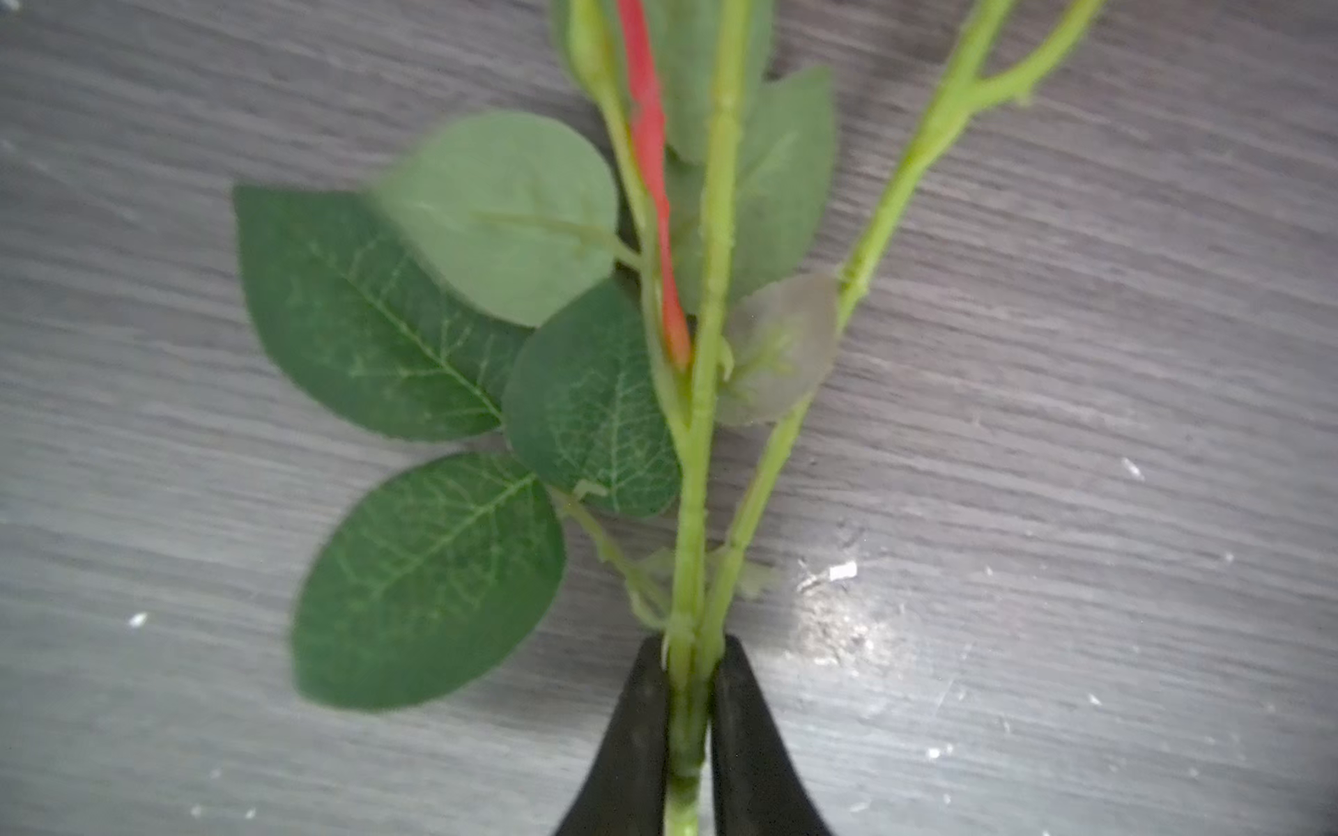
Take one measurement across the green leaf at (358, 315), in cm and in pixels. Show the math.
True size ≈ 2.9 cm
Edge pixels: (300, 387), (410, 252)
Apparent size = √((410 − 300)² + (387 − 252)²) = 174 px
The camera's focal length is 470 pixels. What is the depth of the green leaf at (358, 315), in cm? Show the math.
Distance = focal length × true size ÷ apparent size = 470 × 2.9 ÷ 174 = 7.8 cm
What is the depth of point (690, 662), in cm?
8.1
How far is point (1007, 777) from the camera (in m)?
0.105
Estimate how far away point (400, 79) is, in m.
0.078
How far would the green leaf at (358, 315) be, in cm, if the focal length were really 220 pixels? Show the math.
Distance = focal length × true size ÷ apparent size = 220 × 2.9 ÷ 174 = 3.7 cm
